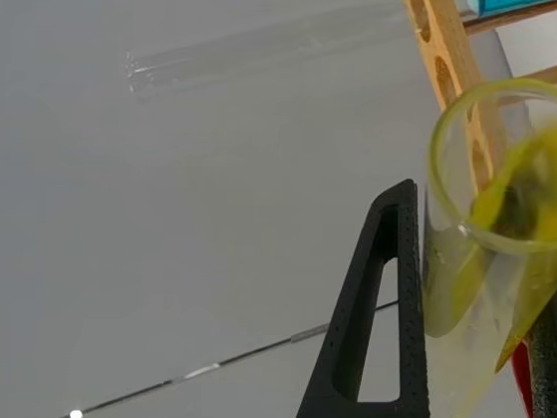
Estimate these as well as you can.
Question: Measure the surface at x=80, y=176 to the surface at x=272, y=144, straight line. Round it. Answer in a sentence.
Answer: It comes to 13 cm.

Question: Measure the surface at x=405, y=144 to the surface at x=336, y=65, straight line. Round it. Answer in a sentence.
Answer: It comes to 7 cm.

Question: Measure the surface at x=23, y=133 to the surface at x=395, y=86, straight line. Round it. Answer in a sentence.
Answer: It comes to 25 cm.

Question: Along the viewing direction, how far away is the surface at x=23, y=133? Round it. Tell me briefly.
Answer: Looks like 47 cm.

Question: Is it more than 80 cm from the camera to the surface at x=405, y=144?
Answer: no

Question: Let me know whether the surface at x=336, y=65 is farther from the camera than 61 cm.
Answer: no

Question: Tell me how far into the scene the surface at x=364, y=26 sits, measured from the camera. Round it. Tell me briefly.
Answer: About 43 cm.

